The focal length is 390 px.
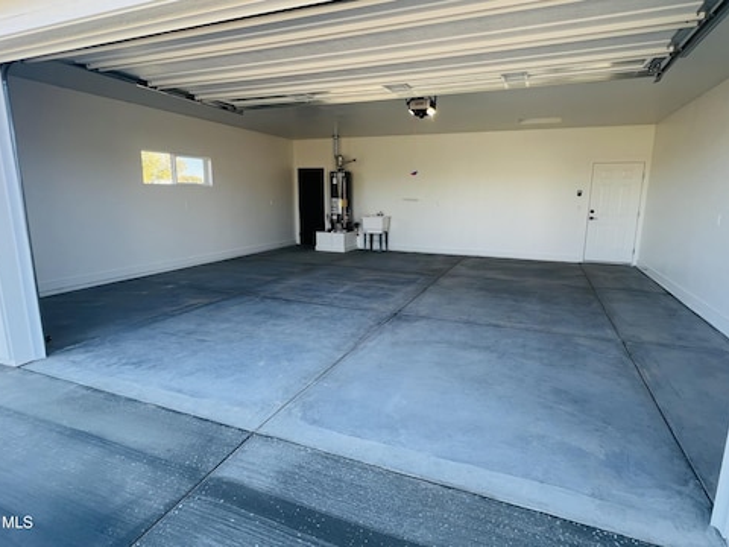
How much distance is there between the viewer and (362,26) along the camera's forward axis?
2893 millimetres

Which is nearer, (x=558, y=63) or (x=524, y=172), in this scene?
(x=558, y=63)

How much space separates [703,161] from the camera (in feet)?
15.3

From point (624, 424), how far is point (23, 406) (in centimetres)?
383

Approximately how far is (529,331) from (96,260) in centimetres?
609

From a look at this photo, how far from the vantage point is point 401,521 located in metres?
1.63

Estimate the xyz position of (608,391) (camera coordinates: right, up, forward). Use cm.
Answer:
(176, -85, 266)

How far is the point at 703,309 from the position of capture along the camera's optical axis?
4.28 metres

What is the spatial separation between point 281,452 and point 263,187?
7.94m

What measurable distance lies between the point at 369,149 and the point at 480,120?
3.13 m

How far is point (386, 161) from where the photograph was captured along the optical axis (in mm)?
9280

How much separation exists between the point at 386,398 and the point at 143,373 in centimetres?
191

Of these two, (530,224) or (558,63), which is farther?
(530,224)

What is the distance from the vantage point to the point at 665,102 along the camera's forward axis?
5362 mm

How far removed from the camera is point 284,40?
3.23 metres

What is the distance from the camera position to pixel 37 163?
17.5 feet

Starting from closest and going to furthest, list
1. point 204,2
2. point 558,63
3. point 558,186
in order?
point 204,2
point 558,63
point 558,186

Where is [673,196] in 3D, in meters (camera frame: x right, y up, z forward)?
(4.83, 1.19, 5.68)

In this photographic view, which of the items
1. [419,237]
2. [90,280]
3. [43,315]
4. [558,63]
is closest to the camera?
[558,63]

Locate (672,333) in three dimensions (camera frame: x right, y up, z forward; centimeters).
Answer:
(320, -62, 379)

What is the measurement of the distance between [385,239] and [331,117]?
11.3 feet

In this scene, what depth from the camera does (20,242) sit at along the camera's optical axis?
3.28 m

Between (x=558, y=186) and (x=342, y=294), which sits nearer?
(x=342, y=294)
